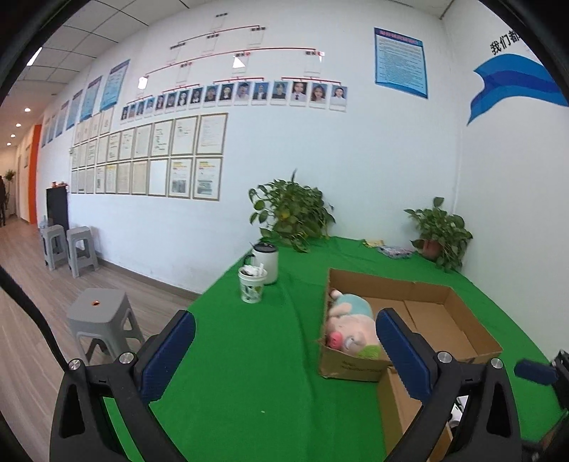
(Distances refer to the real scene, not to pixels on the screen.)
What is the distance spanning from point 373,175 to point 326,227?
46.2cm

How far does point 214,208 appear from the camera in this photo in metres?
1.539

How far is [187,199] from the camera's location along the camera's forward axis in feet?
5.145

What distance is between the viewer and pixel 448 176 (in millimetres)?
1122

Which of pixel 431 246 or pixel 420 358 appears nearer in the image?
pixel 420 358

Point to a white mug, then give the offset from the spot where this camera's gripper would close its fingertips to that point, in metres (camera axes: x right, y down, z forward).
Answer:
(267, 261), offset (-0.052, 0.011, 0.529)

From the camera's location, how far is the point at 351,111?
116.3 cm

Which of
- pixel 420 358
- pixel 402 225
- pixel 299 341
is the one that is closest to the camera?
pixel 420 358

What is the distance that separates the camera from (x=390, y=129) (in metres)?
1.141

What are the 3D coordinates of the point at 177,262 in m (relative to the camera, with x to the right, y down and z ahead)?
(-0.940, 0.139, 1.749)

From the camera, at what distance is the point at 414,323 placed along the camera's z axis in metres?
0.513

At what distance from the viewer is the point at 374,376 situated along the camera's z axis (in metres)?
0.316

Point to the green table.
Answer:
[256, 355]

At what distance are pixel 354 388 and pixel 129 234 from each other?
2291mm

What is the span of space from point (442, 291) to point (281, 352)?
0.595 meters

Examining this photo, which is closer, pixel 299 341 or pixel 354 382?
pixel 354 382

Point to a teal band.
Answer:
(358, 305)

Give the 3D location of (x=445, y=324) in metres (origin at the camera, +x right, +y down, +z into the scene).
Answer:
(0.491, 0.238, 0.498)

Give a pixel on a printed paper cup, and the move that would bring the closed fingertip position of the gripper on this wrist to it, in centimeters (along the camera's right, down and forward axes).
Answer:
(251,284), offset (-8.4, 6.3, 42.0)

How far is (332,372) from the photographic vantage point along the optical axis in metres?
0.331

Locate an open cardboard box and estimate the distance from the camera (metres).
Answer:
(441,305), 0.609 metres

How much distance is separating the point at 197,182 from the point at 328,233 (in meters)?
1.035
